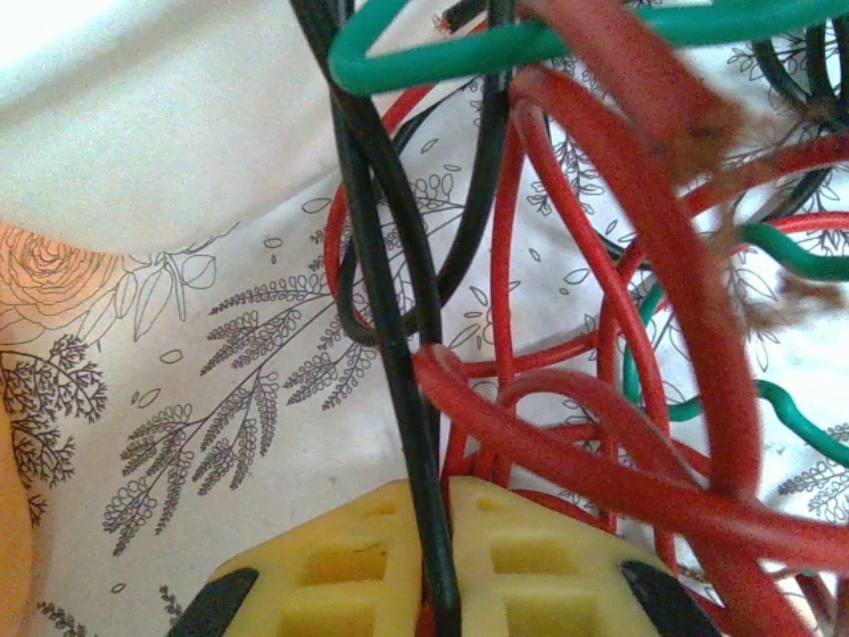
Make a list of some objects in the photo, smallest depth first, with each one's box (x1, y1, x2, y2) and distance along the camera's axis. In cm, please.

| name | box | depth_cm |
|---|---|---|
| red cable | [415, 345, 849, 573] | 4.7 |
| green cable | [329, 0, 849, 96] | 4.8 |
| red cable | [513, 104, 677, 571] | 6.8 |
| red cable | [475, 125, 525, 487] | 8.0 |
| red cable | [795, 573, 834, 626] | 8.2 |
| green cable | [622, 223, 849, 467] | 9.5 |
| red cable | [463, 332, 597, 378] | 10.1 |
| red cable | [324, 85, 434, 299] | 11.4 |

